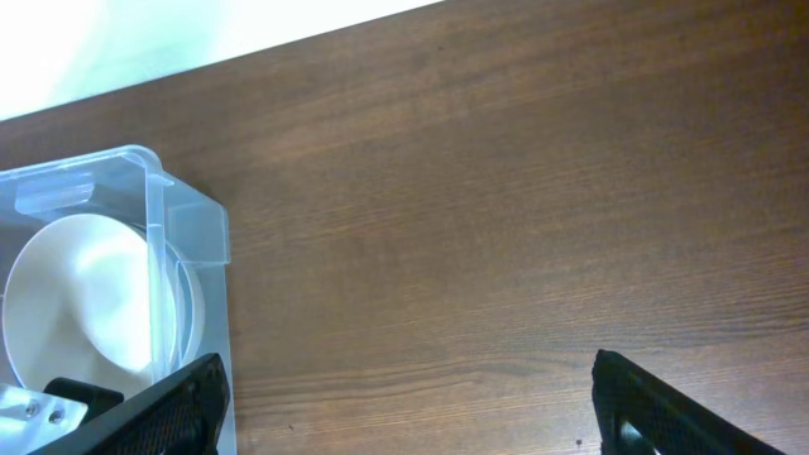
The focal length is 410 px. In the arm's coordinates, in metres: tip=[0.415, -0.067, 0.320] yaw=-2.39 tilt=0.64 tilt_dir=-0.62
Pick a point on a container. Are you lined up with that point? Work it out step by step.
Container: at (110, 182)
Spot straight below the gripper: (447, 323)
Gap right in the image ≈ -0.315 m
Gap up in the image ≈ 0.129 m
Image right, in the arm's axes = (cos(yaw), sin(yaw)) = (cos(-2.39), sin(-2.39)) = (-0.731, -0.683)
Image up, in the arm's axes = (-sin(yaw), cos(yaw)) = (0.683, -0.731)
Move = gap right * image right + gap up * image up = -0.315 * (-0.731, -0.683) + 0.129 * (0.683, -0.731) = (0.318, 0.121) m
Goal = tip + move = (0.415, -0.067) + (0.318, 0.121) = (0.733, 0.054) m
Distance to move = sqrt(0.318^2 + 0.121^2) = 0.340 m
Lined up (within 0.02 m)? 0.340 >= 0.02, so no
